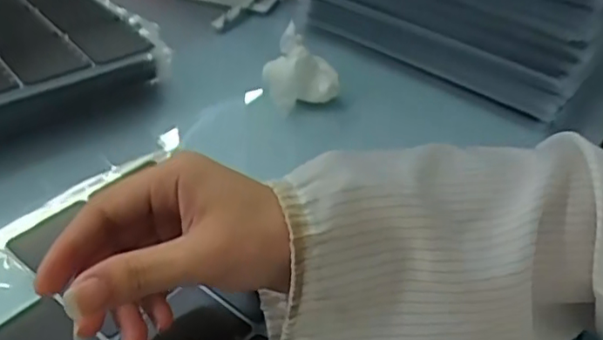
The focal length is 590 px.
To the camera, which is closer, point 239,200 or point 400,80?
point 239,200

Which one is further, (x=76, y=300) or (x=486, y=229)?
(x=486, y=229)

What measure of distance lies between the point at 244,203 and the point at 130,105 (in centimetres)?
27.3

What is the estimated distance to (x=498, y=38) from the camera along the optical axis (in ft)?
1.66

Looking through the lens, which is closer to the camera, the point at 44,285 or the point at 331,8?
the point at 44,285

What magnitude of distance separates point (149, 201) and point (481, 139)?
0.38 meters

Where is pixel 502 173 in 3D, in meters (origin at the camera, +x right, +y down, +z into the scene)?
(0.113, 0.002, 0.333)

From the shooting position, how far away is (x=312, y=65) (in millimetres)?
507

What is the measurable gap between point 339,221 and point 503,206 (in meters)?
0.10

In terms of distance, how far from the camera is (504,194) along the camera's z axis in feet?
1.05

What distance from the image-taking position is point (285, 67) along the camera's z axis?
504 mm

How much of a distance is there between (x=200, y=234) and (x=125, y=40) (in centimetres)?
25.8

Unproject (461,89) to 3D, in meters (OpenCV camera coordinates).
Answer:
(0.146, -0.074, 0.542)

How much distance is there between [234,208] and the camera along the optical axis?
0.27 meters

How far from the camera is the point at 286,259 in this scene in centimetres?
26.5

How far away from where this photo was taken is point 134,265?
25.0 centimetres

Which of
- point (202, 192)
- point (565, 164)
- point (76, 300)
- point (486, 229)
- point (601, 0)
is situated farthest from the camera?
point (601, 0)

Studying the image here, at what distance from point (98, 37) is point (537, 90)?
35.8cm

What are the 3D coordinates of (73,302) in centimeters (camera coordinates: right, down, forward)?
(-9.1, 5.3, 23.8)

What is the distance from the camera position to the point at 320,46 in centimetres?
65.4

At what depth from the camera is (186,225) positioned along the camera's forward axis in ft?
0.89

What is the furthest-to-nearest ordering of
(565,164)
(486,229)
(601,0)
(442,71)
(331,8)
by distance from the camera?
(331,8) > (442,71) > (601,0) > (565,164) > (486,229)

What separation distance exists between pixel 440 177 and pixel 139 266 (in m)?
0.16
